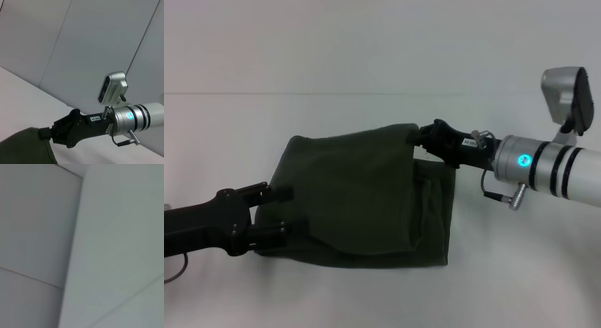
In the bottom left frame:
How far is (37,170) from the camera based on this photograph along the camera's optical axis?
3.425 feet

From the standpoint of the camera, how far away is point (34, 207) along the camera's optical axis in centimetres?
99.0

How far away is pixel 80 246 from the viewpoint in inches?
34.72

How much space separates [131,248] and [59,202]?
1.670ft

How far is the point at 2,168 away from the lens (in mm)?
996

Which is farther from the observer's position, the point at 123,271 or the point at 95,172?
the point at 95,172

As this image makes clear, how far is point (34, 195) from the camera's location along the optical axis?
3.304 ft

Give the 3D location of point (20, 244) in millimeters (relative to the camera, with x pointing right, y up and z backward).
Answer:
(-164, 5, -920)

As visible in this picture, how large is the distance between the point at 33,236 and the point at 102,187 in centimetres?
23.8

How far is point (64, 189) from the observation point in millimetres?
1064

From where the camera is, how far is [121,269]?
57.7cm

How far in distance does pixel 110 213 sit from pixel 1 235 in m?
0.32

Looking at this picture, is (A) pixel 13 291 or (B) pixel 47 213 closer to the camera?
(A) pixel 13 291

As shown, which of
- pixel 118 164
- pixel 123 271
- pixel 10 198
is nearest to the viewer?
pixel 123 271

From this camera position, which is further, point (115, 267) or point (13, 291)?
point (13, 291)

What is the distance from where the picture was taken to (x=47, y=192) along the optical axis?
1.03 m

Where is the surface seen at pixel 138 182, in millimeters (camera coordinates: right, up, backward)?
(110, 125, -648)

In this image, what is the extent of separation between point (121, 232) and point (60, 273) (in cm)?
33.6

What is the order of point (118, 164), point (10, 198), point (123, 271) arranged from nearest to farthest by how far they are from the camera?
1. point (123, 271)
2. point (118, 164)
3. point (10, 198)

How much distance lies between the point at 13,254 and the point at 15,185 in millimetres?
214

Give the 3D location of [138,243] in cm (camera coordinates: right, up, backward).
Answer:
(9.5, 0.4, -54.9)

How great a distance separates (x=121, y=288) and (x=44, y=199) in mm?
540

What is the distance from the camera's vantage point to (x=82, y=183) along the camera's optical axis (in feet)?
3.60
